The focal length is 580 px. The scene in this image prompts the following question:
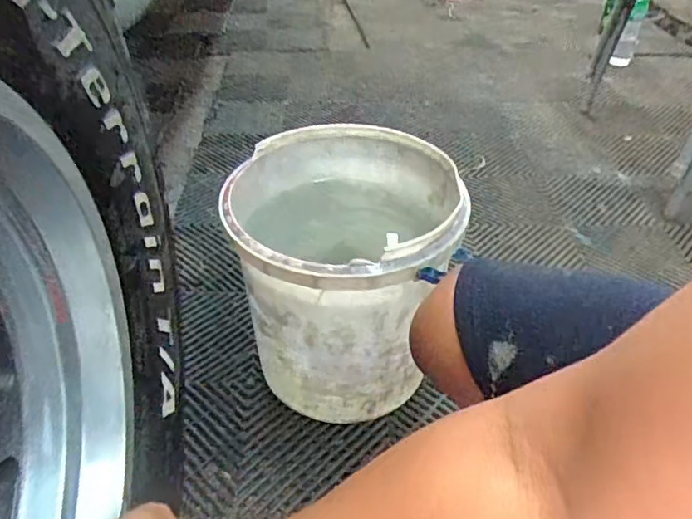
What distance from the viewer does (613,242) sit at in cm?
118.7

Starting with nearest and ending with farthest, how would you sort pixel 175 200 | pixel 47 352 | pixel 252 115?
1. pixel 47 352
2. pixel 175 200
3. pixel 252 115

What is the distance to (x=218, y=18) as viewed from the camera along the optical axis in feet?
6.56

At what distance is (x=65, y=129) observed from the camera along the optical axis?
1.239 ft

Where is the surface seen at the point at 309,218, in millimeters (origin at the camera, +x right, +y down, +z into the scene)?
(-54, -60, 854)

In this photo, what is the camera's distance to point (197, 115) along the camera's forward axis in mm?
1591

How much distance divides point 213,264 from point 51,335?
0.62 m

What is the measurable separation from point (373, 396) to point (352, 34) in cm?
164.0

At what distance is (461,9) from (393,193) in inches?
74.79

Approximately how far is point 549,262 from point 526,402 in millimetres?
913

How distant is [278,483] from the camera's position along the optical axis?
2.471ft

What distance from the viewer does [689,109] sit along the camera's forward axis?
166.8 cm

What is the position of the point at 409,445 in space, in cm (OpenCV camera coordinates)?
(3.2, 9.5, 29.4)

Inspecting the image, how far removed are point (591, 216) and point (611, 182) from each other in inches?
6.48

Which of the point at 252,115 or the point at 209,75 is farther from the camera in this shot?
the point at 209,75

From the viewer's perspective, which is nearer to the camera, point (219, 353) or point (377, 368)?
point (377, 368)

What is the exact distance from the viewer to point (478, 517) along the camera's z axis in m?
0.25

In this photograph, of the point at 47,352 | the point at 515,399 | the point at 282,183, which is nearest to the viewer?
the point at 515,399

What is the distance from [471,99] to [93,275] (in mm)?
1464

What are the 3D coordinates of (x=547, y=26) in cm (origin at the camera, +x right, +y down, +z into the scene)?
(81.6, -94.8, 235.1)

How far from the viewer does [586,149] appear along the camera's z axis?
1472mm

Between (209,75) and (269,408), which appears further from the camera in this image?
(209,75)

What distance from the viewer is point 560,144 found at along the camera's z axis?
4.920 ft
